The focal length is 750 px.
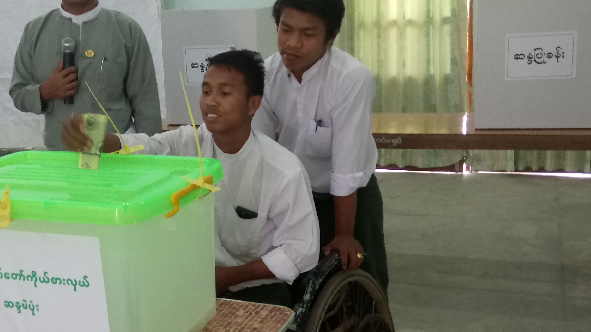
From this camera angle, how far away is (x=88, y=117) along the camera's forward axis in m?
1.17

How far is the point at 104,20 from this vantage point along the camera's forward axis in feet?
7.26

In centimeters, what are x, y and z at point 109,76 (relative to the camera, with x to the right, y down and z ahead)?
(-56, -27, 221)

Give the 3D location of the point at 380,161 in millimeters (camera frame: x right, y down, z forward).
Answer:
(559, -29, 5043)

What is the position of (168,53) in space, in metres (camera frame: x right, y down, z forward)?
(-0.50, -0.44, 2.91)

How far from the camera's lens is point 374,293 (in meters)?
1.76

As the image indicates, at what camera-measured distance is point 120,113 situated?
7.40 feet

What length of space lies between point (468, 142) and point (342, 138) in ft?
3.31

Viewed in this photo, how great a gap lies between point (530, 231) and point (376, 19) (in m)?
1.71

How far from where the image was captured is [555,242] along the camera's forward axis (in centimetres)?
354

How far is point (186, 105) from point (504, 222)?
1.76 meters

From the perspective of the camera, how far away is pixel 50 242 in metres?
0.99

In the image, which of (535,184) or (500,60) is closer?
(500,60)

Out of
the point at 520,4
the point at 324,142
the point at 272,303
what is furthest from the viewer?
the point at 520,4

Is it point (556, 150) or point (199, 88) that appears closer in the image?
point (199, 88)

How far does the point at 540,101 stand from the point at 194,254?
197 centimetres

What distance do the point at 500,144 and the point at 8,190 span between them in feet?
6.94

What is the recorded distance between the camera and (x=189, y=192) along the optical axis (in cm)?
108

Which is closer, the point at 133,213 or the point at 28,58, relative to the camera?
the point at 133,213

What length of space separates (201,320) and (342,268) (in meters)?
0.60

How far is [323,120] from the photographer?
6.45ft

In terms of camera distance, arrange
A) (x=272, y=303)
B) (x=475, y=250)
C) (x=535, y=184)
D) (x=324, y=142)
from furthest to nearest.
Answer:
(x=535, y=184)
(x=475, y=250)
(x=324, y=142)
(x=272, y=303)

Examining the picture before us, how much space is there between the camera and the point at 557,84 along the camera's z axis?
9.03 ft
